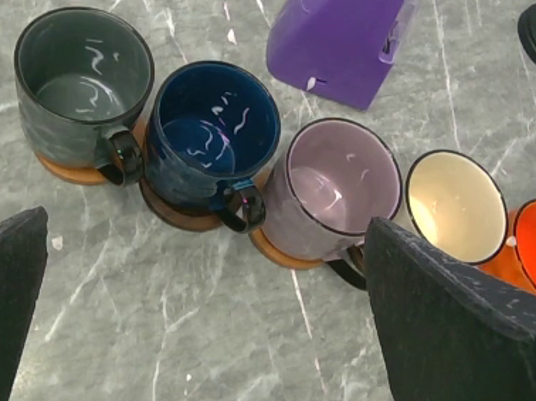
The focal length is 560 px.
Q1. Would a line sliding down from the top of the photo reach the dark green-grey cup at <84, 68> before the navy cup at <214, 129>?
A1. yes

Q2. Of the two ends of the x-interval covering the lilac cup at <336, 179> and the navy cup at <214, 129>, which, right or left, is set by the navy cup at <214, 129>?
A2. left

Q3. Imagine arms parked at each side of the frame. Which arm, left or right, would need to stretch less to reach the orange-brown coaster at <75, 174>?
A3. left

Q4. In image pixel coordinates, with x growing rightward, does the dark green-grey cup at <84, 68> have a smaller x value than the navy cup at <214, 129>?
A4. yes

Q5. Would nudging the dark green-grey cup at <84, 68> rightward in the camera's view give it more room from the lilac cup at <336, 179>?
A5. no

